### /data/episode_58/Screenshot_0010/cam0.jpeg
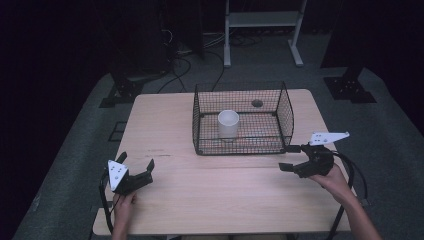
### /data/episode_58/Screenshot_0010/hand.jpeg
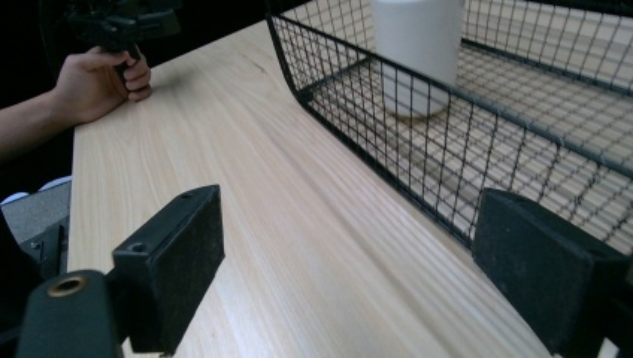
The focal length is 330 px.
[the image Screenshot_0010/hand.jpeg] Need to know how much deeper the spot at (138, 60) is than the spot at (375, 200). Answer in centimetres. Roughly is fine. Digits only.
18

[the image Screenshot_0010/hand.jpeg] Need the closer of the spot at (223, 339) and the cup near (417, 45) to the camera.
spot at (223, 339)

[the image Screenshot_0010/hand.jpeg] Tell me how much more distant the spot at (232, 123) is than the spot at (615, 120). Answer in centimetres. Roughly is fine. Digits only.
12

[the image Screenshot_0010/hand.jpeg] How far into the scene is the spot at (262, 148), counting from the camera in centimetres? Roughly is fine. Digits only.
33

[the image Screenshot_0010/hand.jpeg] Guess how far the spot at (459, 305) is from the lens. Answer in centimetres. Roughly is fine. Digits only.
18

